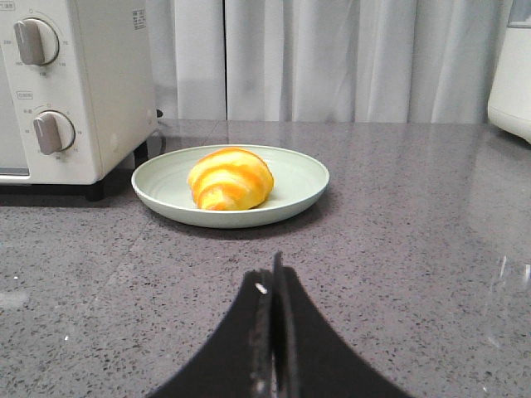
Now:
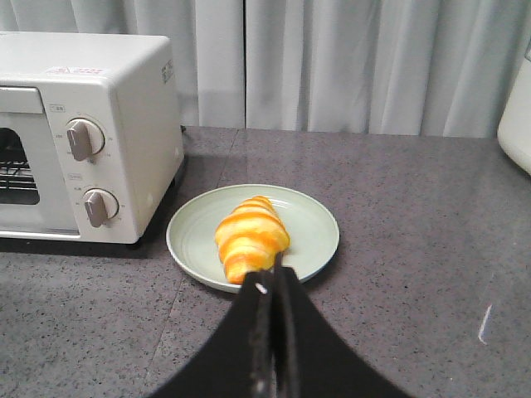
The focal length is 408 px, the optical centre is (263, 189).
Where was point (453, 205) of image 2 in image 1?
[450, 166]
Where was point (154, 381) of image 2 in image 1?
[103, 306]
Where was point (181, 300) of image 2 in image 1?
[145, 238]
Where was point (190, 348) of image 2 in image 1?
[152, 276]
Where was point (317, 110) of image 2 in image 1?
[301, 98]
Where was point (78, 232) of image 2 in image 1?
[28, 172]
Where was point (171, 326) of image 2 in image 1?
[131, 258]
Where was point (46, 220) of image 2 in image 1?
out of view
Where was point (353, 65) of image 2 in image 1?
[336, 50]
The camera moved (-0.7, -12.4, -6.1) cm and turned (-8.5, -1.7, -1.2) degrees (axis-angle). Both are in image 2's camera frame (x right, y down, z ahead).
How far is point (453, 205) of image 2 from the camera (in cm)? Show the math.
In image 1: (450, 166)
Lens distortion: small
Corrected for the turn = (450, 166) rotated by (8.5, 1.7, 1.2) degrees = (470, 108)
Parallax in y = 108 - 205 = -97 px
Pixels from centre = 108 - 189 = -81 px
Depth = (focal length * move down - pixels from centre * move ahead) / parallax = (408 * (-12.4) - (-81) * (-6.1)) / (-97) = (-5059.2 - 494.1) / (-97) = -5553.3 / (-97) = 57.3 cm
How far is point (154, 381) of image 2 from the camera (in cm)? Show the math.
In image 1: (103, 306)
Lens distortion: small
Corrected for the turn = (103, 306) rotated by (8.5, 1.7, 1.2) degrees = (120, 239)
Parallax in y = 239 - 381 = -142 px
Pixels from centre = 239 - 189 = 50 px
Depth = (focal length * move down - pixels from centre * move ahead) / parallax = (408 * (-12.4) - 50 * (-6.1)) / (-142) = (-5059.2 - (-305)) / (-142) = -4754.2 / (-142) = 33.5 cm
